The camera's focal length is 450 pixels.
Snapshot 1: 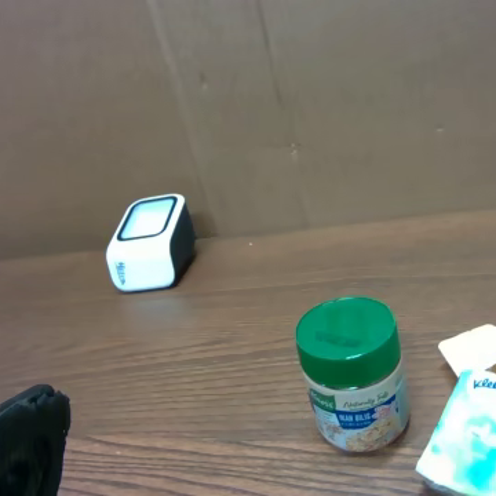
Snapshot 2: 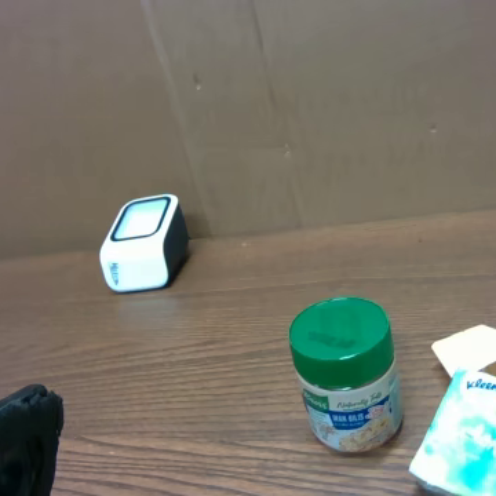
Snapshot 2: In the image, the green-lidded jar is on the right.
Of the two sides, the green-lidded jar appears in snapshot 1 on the right.
